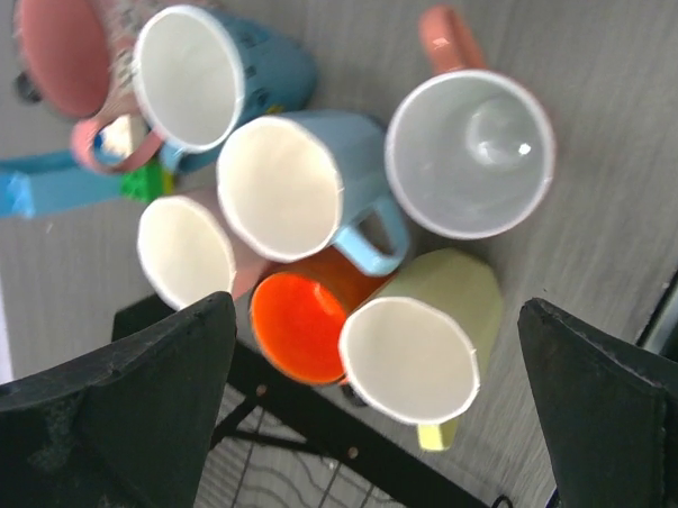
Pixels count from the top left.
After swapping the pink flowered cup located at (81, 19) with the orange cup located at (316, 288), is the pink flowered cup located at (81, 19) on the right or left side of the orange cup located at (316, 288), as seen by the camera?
right
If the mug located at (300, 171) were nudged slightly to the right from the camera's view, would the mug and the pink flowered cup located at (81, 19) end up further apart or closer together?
further apart
